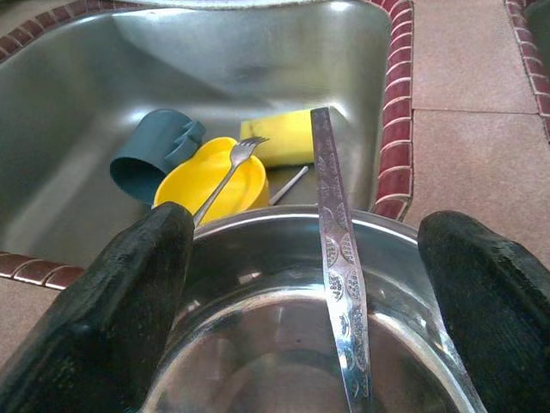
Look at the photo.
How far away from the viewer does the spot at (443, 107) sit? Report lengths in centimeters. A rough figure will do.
Around 20 cm.
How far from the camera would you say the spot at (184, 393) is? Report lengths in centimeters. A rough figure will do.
It's about 13 cm away.
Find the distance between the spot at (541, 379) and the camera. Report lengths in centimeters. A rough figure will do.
I'd estimate 6 cm.
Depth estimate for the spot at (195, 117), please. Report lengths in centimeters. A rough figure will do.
Around 47 cm.
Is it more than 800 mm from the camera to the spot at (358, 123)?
No
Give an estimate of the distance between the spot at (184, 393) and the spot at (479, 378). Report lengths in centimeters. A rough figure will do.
Close to 10 cm.
